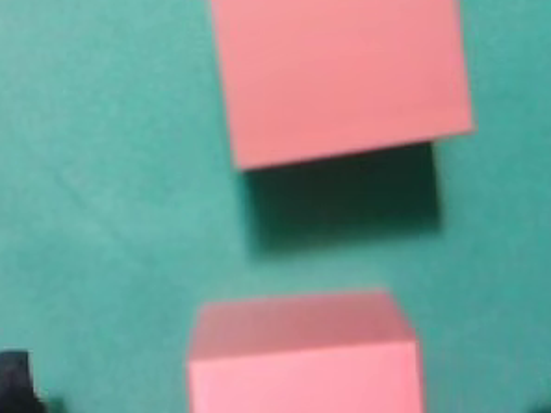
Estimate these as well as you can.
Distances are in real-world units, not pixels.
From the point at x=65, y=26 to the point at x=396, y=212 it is 5.7 cm.
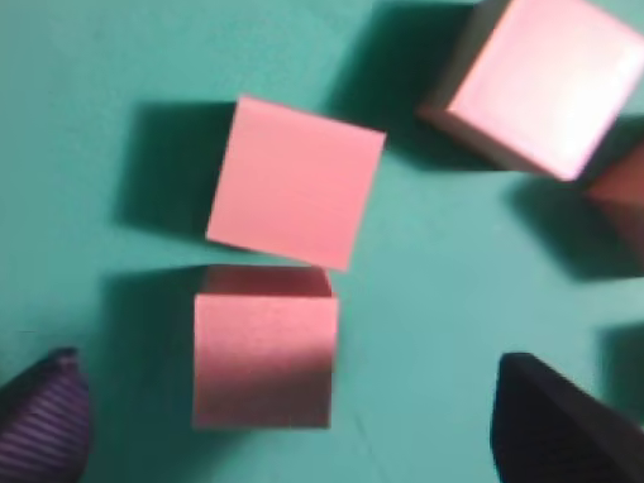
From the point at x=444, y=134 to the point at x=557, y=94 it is 3.4 cm.
